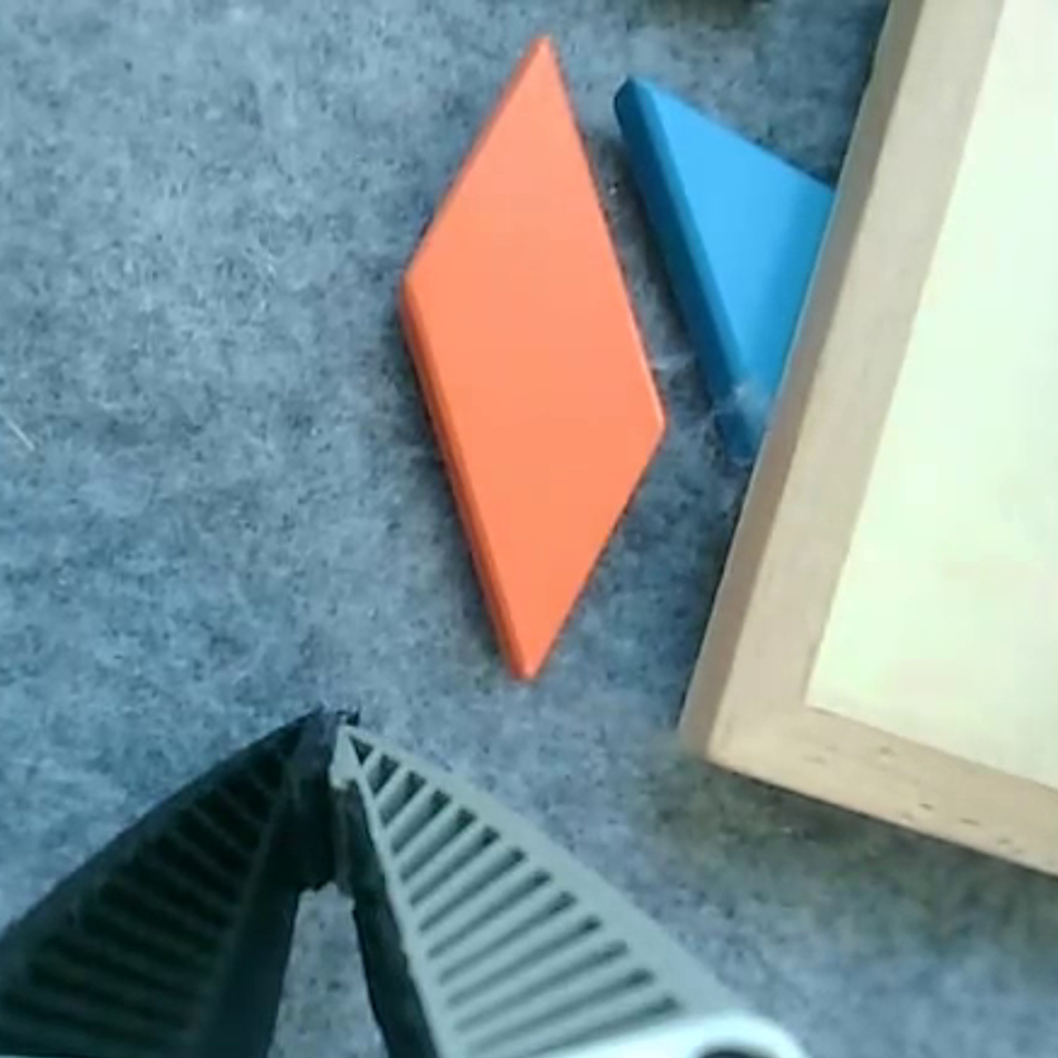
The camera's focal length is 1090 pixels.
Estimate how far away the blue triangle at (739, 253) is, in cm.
13.1
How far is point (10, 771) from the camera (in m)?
0.127
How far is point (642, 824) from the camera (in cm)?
13.5
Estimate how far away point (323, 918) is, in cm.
13.0
